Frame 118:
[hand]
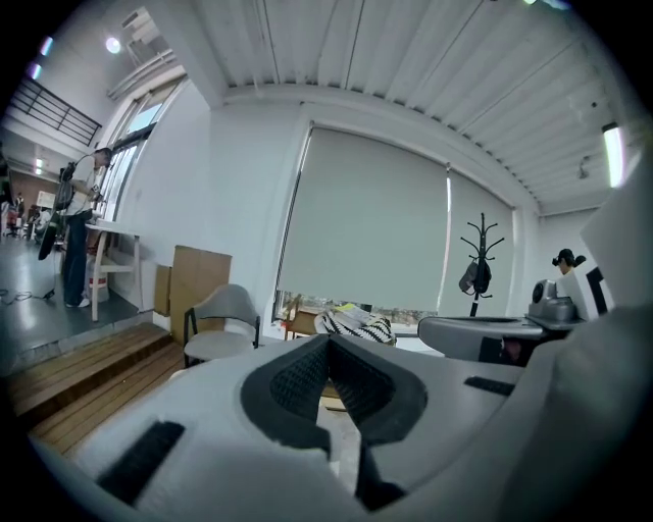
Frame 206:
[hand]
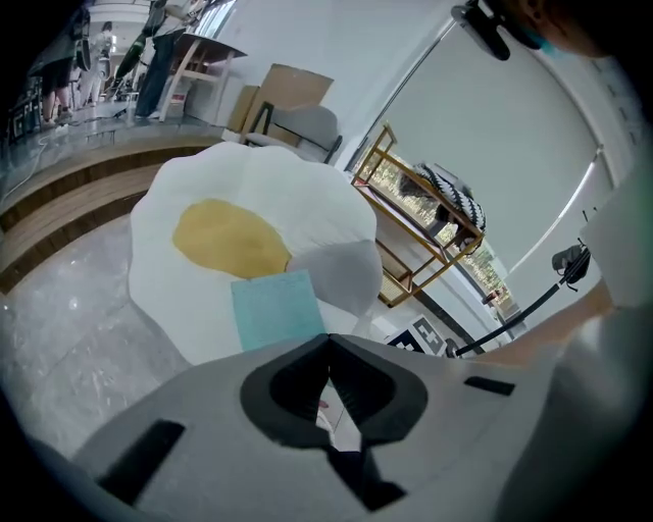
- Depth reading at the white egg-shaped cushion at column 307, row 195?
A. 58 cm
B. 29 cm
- A
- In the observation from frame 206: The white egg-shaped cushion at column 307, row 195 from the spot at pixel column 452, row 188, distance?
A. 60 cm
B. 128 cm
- A
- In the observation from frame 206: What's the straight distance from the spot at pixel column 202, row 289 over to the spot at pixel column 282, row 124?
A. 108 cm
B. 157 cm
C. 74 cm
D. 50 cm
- A
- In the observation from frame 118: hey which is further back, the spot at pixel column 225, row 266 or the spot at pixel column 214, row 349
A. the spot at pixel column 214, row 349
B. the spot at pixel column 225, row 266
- B
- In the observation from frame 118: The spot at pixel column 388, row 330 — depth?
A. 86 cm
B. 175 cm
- A
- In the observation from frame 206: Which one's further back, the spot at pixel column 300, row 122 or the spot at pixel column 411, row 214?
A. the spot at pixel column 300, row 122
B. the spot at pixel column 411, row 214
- B
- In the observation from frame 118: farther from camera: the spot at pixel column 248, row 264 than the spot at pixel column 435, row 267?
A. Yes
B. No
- B
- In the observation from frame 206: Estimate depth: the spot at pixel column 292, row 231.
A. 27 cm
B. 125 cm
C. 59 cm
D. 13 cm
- C
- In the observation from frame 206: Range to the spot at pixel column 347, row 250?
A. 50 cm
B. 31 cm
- A
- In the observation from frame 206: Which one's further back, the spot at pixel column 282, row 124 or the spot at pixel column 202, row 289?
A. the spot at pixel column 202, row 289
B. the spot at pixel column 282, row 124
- B
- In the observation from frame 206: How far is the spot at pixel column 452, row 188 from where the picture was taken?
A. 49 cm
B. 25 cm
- A
